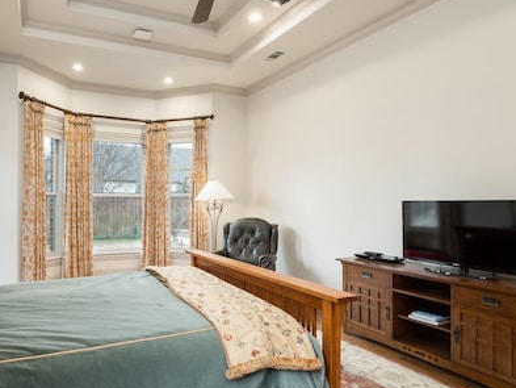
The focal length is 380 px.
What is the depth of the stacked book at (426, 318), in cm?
286.9
